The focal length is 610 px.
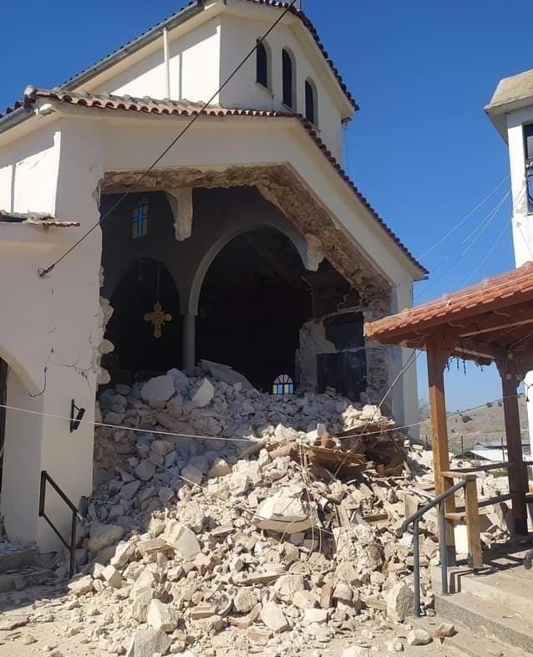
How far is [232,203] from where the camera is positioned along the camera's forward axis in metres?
13.6

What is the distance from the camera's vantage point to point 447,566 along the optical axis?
631 centimetres

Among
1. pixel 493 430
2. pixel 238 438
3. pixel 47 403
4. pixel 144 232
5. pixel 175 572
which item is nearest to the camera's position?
pixel 175 572

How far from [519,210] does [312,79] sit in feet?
22.1

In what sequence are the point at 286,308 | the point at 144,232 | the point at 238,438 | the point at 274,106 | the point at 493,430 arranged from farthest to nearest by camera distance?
1. the point at 493,430
2. the point at 286,308
3. the point at 144,232
4. the point at 274,106
5. the point at 238,438

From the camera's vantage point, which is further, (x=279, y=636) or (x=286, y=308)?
(x=286, y=308)

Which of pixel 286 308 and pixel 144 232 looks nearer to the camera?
pixel 144 232

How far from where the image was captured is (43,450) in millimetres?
7776

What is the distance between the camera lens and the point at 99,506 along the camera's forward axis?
813 centimetres

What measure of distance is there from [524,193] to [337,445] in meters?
10.7

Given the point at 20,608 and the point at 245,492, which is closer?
the point at 20,608

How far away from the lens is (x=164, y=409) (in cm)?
1007

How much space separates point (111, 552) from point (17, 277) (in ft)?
11.8

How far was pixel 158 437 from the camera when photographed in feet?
31.1

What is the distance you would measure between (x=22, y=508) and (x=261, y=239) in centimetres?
1032

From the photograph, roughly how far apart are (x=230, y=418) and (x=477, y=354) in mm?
4324

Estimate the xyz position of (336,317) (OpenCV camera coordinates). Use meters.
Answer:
(1.72, -0.28, 14.89)

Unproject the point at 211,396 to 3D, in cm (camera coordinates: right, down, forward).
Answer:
(-94, 116, 1042)

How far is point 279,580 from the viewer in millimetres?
6488

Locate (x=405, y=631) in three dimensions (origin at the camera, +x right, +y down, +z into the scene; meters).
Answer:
(1.27, 2.76, 5.58)

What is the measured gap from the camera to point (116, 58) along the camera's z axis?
11867mm

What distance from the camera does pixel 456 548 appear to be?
7634mm

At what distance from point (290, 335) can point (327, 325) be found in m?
4.50
